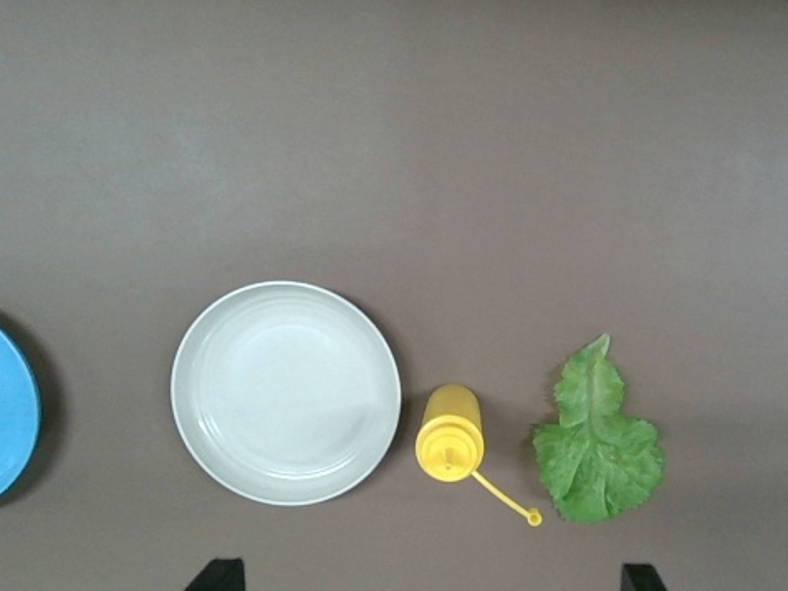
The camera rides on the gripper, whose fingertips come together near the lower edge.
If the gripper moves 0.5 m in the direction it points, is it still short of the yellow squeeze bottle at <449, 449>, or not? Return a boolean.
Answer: false
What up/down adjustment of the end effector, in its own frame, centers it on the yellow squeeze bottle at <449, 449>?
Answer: down: 0.042 m
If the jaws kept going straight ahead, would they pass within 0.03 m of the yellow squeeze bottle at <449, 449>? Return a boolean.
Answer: false
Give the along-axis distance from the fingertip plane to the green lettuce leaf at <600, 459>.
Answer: approximately 0.409 m
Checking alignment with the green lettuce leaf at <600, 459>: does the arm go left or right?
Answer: right
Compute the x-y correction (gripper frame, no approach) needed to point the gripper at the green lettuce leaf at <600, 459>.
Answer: right: 0.123 m and down: 0.092 m
